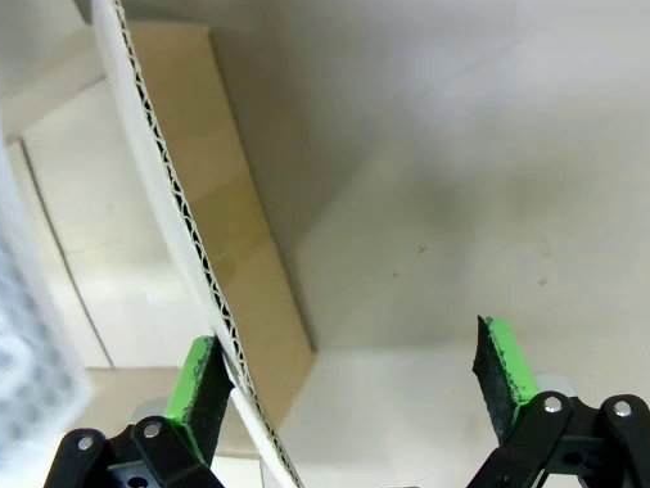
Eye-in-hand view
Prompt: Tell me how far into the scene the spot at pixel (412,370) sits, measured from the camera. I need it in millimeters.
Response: Its depth is about 332 millimeters.

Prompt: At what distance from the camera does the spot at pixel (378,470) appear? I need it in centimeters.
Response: Somewhere near 38 centimeters.

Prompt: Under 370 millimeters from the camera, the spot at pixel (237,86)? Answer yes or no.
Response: Yes.

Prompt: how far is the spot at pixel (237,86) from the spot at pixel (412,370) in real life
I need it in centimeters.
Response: Estimated: 23 centimeters.

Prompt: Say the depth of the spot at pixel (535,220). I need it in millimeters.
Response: 267 millimeters.

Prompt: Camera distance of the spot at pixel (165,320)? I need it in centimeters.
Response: The depth is 38 centimeters.

